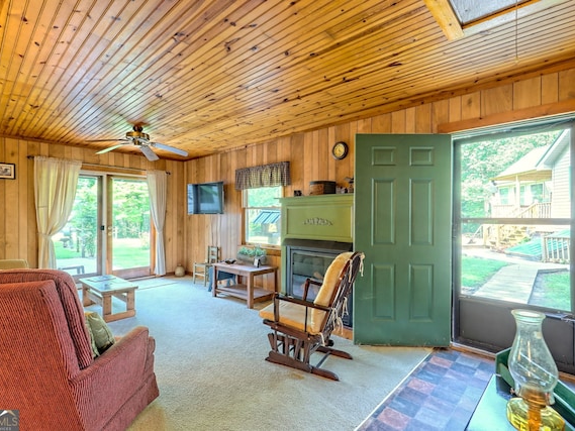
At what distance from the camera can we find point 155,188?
19.0ft

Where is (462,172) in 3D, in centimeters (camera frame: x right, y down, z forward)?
(178, -44, 302)

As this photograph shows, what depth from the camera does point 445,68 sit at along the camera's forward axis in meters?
2.44

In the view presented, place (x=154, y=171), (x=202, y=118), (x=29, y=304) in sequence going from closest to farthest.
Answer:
(x=29, y=304)
(x=202, y=118)
(x=154, y=171)

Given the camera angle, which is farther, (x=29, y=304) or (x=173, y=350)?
(x=173, y=350)

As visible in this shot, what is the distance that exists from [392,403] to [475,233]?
1.86 meters

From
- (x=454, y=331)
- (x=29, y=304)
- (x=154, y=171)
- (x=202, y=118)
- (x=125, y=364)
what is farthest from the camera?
(x=154, y=171)

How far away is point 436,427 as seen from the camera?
1.82 metres

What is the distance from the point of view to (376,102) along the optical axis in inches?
124

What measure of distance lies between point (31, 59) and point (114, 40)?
831mm

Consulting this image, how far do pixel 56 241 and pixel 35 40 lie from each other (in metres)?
3.87

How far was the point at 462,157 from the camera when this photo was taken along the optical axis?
3022 millimetres

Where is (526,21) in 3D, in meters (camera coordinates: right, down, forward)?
(1.47, -1.19, 1.84)

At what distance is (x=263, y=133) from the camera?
14.3 ft

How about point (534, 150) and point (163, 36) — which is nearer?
point (163, 36)

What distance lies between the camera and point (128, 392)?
66.3 inches

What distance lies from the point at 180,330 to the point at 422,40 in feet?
11.4

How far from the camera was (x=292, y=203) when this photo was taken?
4040 millimetres

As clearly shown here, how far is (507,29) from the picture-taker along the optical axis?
1.92 meters

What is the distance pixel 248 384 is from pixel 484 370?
6.46ft

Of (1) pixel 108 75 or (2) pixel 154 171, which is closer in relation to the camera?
(1) pixel 108 75

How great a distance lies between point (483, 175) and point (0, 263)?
18.7 ft

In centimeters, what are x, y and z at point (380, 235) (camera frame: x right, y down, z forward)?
(93, 20, 297)
